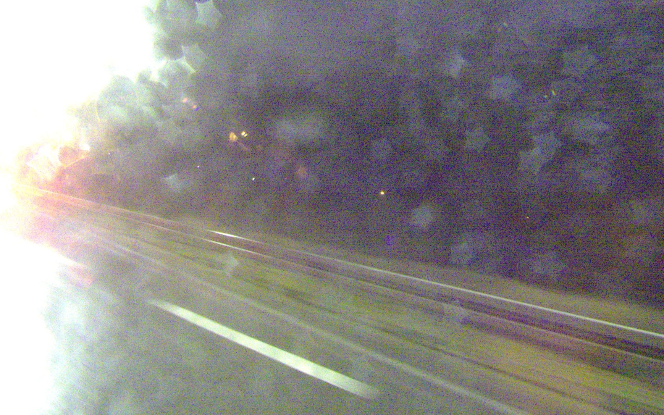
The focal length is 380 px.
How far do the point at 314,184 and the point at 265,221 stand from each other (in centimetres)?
346

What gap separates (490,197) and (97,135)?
1869 centimetres

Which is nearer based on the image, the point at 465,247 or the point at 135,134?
the point at 465,247

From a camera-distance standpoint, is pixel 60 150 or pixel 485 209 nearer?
pixel 485 209

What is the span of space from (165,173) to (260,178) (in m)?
6.80

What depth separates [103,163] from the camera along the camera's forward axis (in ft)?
103

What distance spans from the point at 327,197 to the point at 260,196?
4.90 meters

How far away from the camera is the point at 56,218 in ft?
44.4

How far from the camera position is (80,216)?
15622 millimetres

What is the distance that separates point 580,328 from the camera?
6723 millimetres

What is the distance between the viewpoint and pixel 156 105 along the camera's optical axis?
33.5 m

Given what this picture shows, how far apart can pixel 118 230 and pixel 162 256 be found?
5.41 metres

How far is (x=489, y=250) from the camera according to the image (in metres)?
14.3

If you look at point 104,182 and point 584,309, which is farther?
point 104,182

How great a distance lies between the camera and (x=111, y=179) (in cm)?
3027

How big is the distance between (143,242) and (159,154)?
16.7 meters

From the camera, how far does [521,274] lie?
43.7 ft

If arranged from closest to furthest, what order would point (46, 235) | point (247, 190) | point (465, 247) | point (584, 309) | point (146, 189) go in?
point (584, 309)
point (46, 235)
point (465, 247)
point (247, 190)
point (146, 189)

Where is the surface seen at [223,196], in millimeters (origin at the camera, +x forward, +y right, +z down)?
(25755, -7411, -717)

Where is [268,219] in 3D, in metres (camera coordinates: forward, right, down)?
(21.48, -3.65, 0.65)

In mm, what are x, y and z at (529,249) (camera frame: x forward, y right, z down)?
(15219, 7955, 1629)

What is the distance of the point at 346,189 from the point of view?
23.9 meters

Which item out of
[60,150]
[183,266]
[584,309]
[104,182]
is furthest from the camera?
[104,182]
